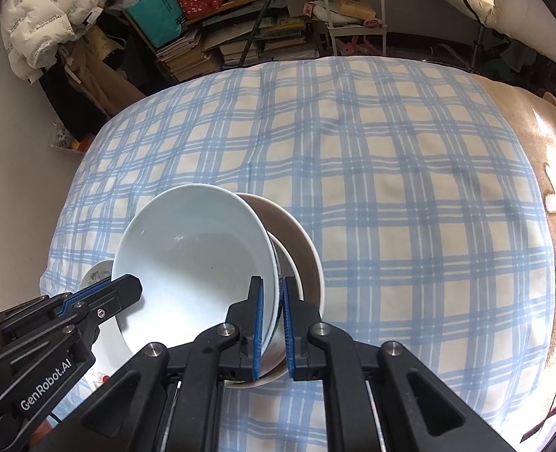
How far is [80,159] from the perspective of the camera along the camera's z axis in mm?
908

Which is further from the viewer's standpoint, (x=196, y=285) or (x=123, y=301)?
(x=196, y=285)

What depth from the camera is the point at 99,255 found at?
25.8 centimetres

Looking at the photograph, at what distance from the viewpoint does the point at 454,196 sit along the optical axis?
0.170 meters

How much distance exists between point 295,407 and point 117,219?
0.311 meters

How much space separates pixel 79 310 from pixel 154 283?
0.063 metres

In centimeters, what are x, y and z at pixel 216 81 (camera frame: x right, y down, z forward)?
(-9.9, -23.8, 32.4)

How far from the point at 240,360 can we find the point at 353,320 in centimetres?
12.8

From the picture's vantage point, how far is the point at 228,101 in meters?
0.294

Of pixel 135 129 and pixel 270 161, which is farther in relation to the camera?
pixel 135 129

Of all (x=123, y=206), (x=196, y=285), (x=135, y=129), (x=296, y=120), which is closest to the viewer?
(x=196, y=285)

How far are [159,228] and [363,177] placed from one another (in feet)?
0.576

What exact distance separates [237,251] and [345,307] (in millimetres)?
99

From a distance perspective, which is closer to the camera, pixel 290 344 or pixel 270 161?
pixel 290 344

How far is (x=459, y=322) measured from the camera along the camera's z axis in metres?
0.138

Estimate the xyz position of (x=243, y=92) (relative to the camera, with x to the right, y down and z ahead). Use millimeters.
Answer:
(-49, -190, 294)

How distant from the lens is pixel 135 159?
0.309m

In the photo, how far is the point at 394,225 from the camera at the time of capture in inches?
7.22

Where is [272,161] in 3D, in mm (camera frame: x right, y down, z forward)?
(-5, -64, 229)

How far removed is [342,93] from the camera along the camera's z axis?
0.805 feet

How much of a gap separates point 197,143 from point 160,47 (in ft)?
2.760

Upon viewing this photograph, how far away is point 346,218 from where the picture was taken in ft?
0.646

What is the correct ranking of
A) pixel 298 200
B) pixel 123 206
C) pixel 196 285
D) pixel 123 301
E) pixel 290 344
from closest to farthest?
pixel 290 344 < pixel 123 301 < pixel 196 285 < pixel 298 200 < pixel 123 206
